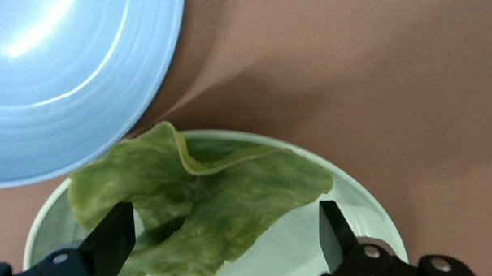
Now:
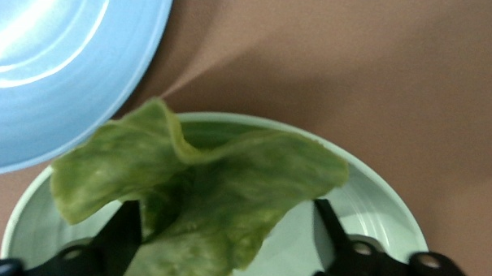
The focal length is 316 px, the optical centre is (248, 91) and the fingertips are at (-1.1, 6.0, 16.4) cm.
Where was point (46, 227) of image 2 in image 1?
[63, 231]
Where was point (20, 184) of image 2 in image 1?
[43, 193]
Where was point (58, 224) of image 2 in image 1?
[73, 228]
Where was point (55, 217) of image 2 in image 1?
[72, 223]
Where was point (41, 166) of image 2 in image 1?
[62, 177]
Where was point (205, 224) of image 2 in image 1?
[206, 227]
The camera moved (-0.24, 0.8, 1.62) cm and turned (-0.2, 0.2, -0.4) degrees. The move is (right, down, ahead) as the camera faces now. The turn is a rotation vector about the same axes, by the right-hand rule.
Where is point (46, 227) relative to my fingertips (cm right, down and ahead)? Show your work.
In image 1: (63, 231)
Lens distortion: small
Corrected for the turn = (63, 231) rotated by (0.2, -0.2, 0.4) degrees = (61, 229)
Parallax in x = 61 − 46 = 15 px
Pixels from centre = 61 − 248 = -187 px
Depth = (focal length × move right − pixels from centre × move ahead) ÷ parallax = (316 × (-0.24) − (-187) × 1.62) ÷ 15 = (-75.84 − (-302.94)) ÷ 15 = 227.1 ÷ 15 = 15.1 cm
Right of the camera ≈ -9.8 cm
Down from the camera ≈ 6.6 cm
Offset = (right, down, depth) − fingertips = (-9.8, 6.6, 15.1) − (-1.1, 6.0, 16.4) = (-8.7, 0.6, -1.3) cm
Between the fingers? no
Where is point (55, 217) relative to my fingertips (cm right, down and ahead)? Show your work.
In image 1: (72, 223)
Lens distortion: small
Corrected for the turn = (72, 223) rotated by (0.2, -0.2, 0.4) degrees = (70, 221)
Parallax in x = 70 − 55 = 15 px
Pixels from centre = 70 − 248 = -178 px
Depth = (focal length × move right − pixels from centre × move ahead) ÷ parallax = (316 × (-0.24) − (-178) × 1.62) ÷ 15 = (-75.84 − (-288.36)) ÷ 15 = 212.52 ÷ 15 = 14.2 cm
Right of the camera = (x − centre x) × depth ÷ focal length = (55 − 248) × 14.2 ÷ 316 = -8.7 cm
Down from the camera = (y − centre y) × depth ÷ focal length = (217 − 91) × 14.2 ÷ 316 = 5.7 cm
Offset = (right, down, depth) − fingertips = (-8.7, 5.7, 14.2) − (-1.1, 6.0, 16.4) = (-7.6, -0.3, -2.2) cm
Between the fingers? no
